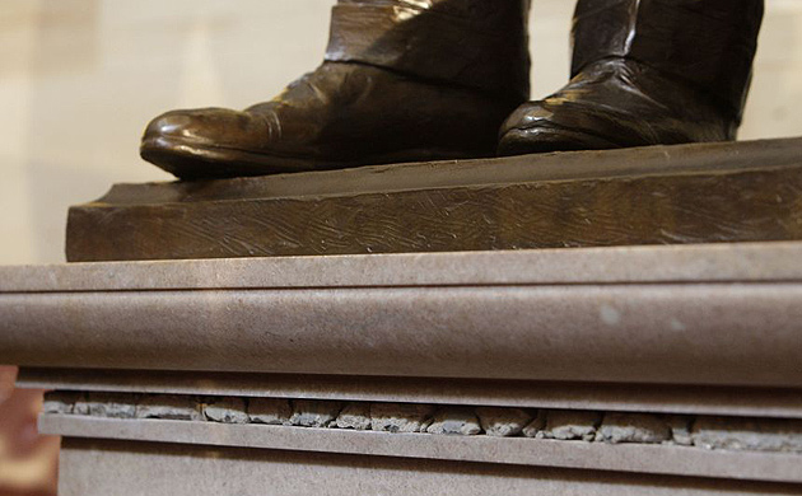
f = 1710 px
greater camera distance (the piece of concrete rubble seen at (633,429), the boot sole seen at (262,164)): the boot sole
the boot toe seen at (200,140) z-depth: 171 cm
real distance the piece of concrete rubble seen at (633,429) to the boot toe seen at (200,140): 53 cm
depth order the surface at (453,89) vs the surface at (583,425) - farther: the surface at (453,89)
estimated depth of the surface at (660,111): 168 cm
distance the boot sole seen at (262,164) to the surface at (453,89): 25 cm
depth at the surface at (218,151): 173 cm
